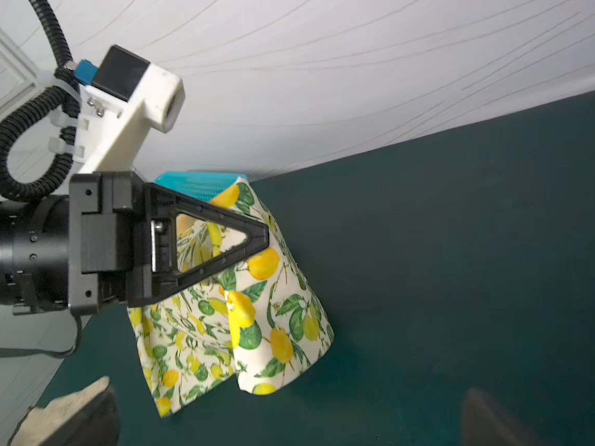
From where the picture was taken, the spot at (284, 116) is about 67 cm away.
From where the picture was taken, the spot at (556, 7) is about 45 cm away.
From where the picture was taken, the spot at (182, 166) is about 86 cm away.
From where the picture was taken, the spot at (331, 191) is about 64 cm away.
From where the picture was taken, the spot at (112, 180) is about 18 cm away.
